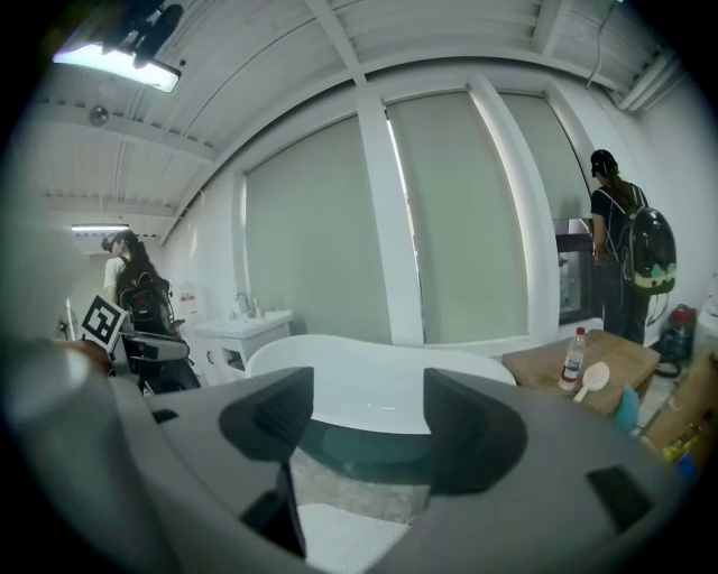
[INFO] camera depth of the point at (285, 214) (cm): 146
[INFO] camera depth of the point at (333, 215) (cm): 130
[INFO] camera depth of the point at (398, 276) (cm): 106
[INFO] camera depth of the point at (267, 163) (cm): 151
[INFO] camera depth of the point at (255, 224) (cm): 161
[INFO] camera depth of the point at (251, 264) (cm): 167
